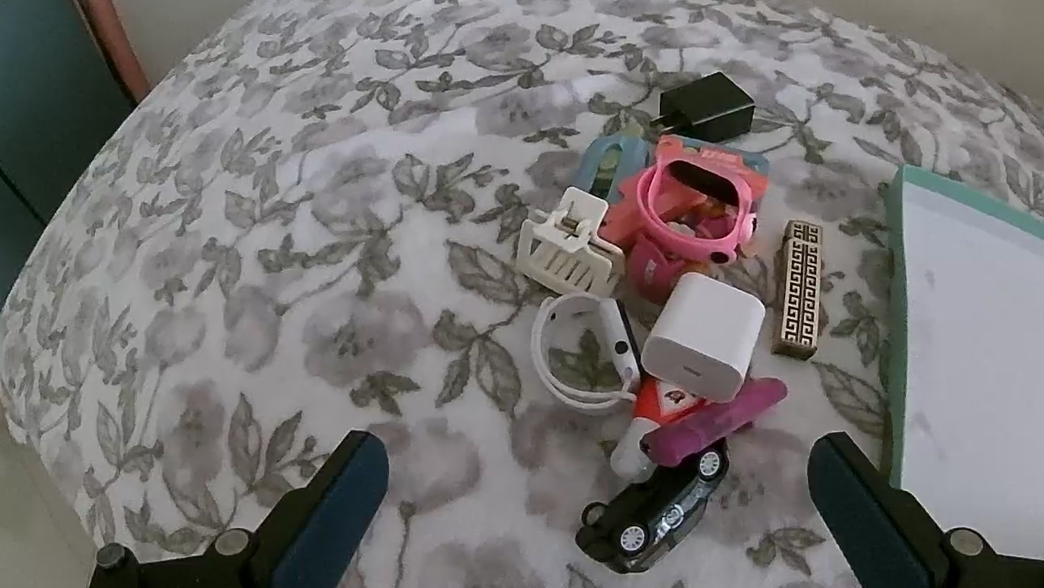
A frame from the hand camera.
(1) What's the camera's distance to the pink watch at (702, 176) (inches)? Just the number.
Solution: 9.6
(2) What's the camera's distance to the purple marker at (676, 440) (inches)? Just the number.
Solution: 7.2
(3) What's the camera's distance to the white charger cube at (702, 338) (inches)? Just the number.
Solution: 7.8
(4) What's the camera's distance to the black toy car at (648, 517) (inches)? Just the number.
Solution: 7.0
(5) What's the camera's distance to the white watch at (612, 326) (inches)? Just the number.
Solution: 8.6
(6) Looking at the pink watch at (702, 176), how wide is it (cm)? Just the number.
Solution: 5.9
